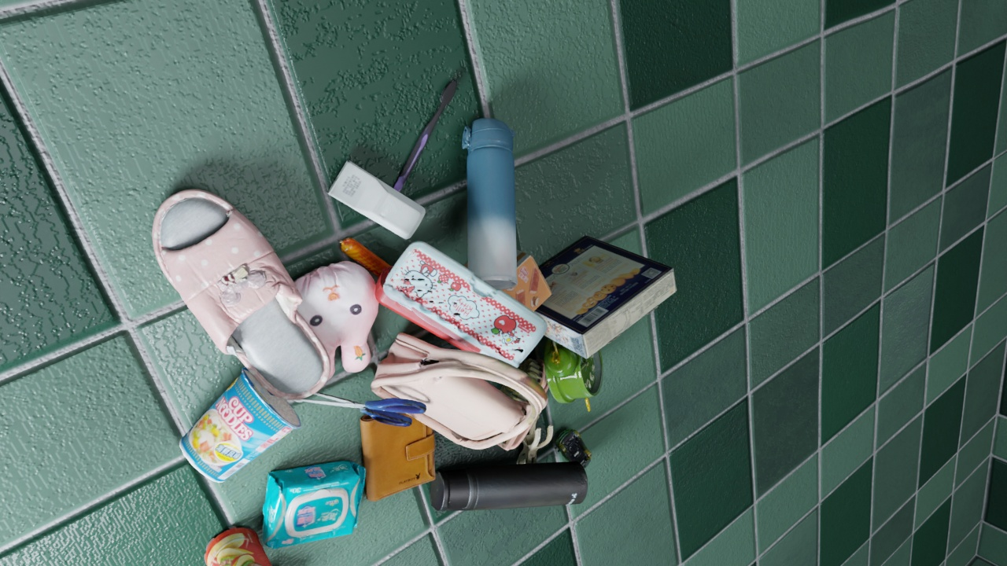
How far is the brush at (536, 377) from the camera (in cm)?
111.2
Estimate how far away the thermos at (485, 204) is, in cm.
93.0
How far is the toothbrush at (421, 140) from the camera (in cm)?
92.1
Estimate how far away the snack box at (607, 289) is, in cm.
104.3
